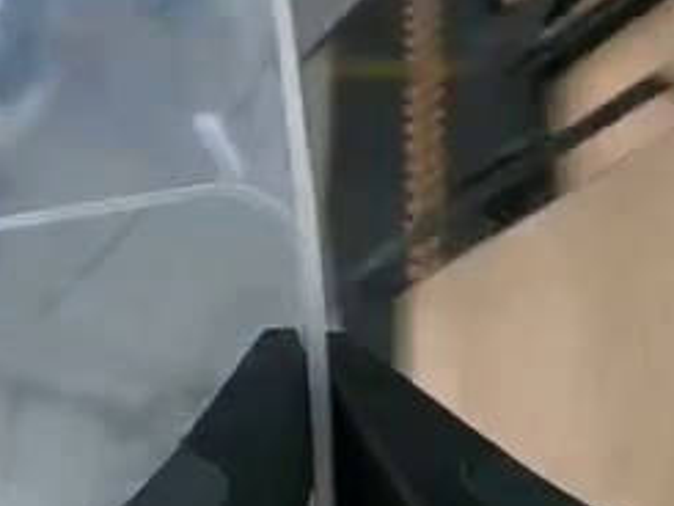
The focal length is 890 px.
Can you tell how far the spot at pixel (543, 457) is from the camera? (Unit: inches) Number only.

15.8

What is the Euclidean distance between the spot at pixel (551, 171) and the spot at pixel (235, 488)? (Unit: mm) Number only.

618

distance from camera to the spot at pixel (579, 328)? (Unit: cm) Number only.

40.6

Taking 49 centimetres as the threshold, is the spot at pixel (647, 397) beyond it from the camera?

No

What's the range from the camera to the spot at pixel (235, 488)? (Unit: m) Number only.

0.066

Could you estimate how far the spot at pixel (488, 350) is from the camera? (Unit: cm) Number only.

45.2

